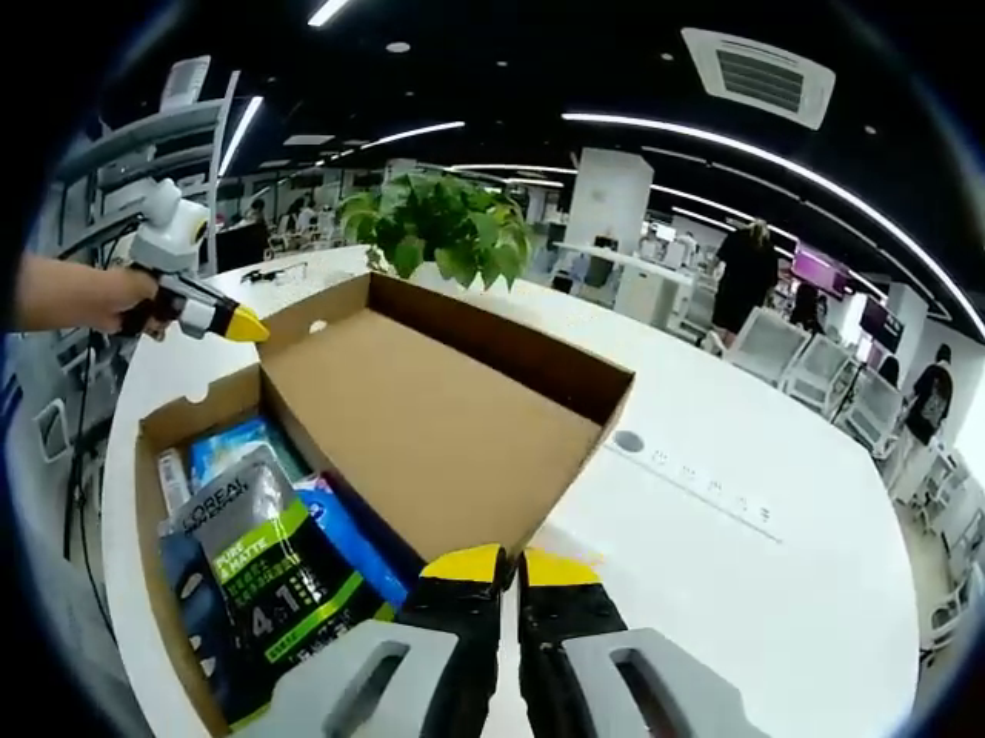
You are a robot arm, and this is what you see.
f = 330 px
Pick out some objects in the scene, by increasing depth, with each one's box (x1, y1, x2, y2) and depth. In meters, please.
1. blue plastic packet: [294, 478, 408, 609], 0.160 m
2. brown cardboard box: [137, 274, 633, 735], 0.206 m
3. green potted plant: [339, 174, 531, 289], 0.487 m
4. white office chair: [723, 308, 811, 386], 1.423 m
5. white office chair: [680, 281, 716, 340], 2.515 m

